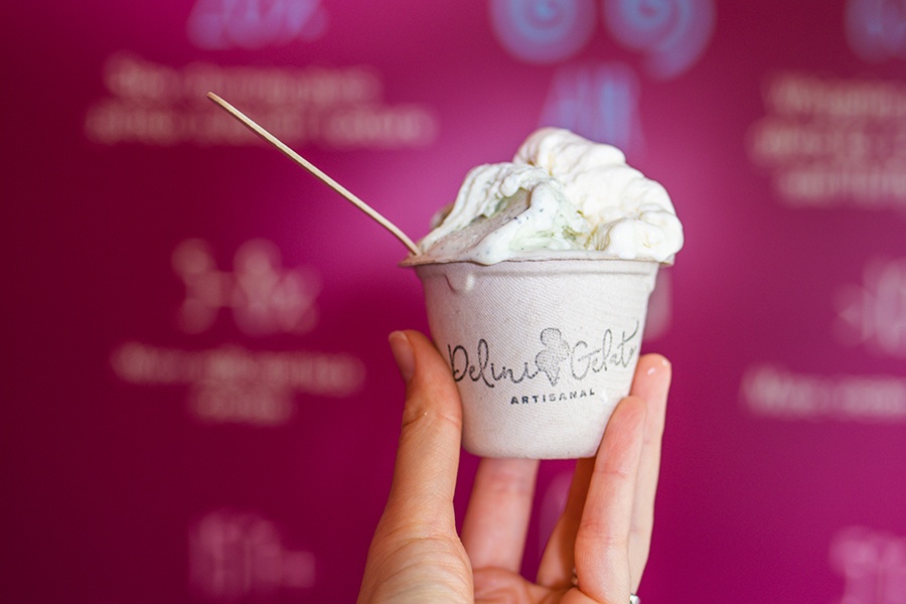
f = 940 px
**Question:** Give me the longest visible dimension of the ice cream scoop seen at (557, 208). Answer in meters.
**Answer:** 0.069 meters

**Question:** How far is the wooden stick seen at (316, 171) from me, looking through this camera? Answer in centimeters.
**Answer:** 27.1 centimeters

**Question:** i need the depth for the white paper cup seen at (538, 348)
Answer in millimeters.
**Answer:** 271 millimeters

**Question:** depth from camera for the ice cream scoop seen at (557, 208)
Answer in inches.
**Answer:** 10.6 inches

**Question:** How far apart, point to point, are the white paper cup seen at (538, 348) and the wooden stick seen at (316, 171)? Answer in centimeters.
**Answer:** 8.1 centimeters

